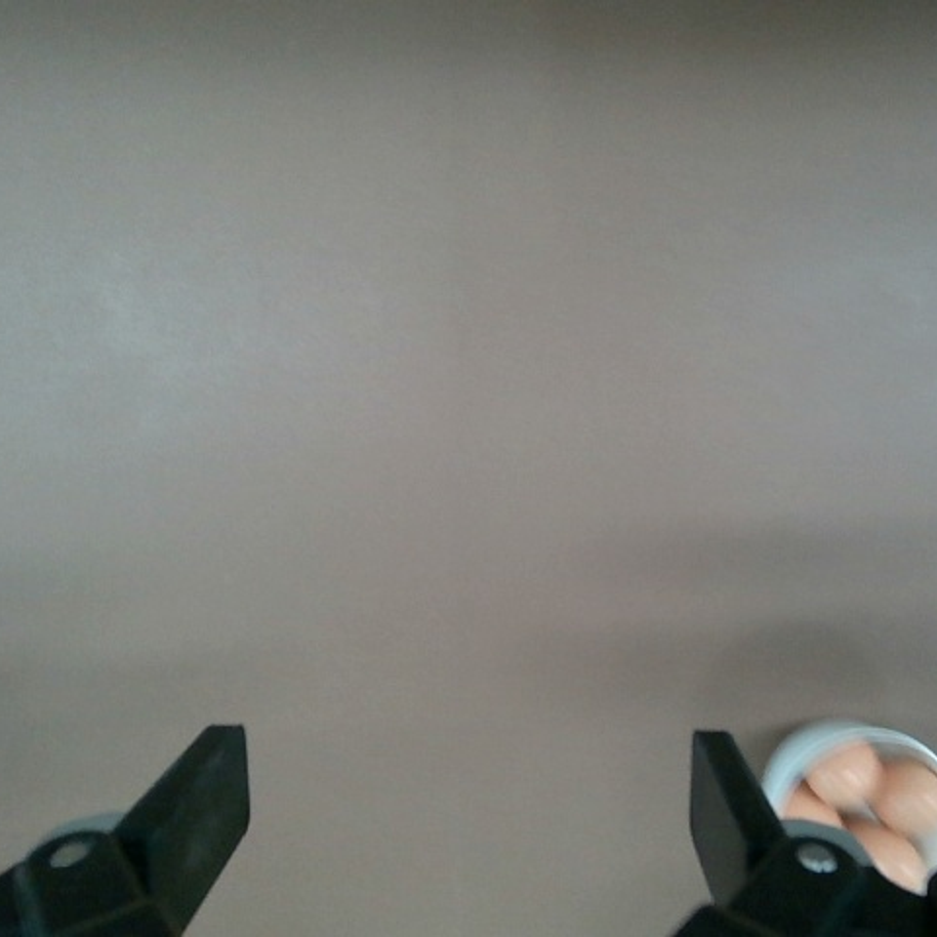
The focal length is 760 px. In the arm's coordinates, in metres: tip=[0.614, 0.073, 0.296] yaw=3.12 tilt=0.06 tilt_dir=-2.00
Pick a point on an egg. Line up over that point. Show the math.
Egg: at (844, 779)
Where the gripper would land: (491, 540)
Offset right in the picture ≈ 0.202 m
Offset up in the picture ≈ -0.136 m
Picture right, in the arm's axes = (cos(yaw), sin(yaw)) = (cos(3.12), sin(3.12)) = (-1.000, 0.022)
Picture up, in the arm's axes = (-sin(yaw), cos(yaw)) = (-0.022, -1.000)
Move = offset right × picture right + offset up × picture up = 0.202 × (-1.000, 0.022) + (-0.136) × (-0.022, -1.000) = (-0.199, 0.140) m
Goal = tip + move = (0.614, 0.073) + (-0.199, 0.140) = (0.415, 0.213) m
Length of the move = √((-0.199)² + 0.140²) = 0.243 m
Lined up before moving (within 0.02 m)? 0.243 ≥ 0.02, so no
